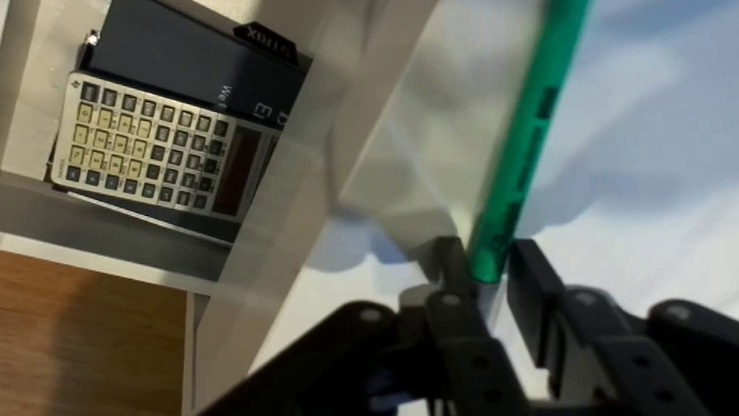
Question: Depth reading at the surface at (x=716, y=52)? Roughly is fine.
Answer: 0.16 metres.

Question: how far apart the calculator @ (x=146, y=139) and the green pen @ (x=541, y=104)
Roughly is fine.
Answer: 0.26 metres.

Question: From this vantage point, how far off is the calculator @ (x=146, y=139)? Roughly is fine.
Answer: 0.34 metres.

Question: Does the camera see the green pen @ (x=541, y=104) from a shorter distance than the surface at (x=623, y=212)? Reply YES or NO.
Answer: YES.

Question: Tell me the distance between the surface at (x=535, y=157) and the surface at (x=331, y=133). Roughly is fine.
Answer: 0.06 metres.

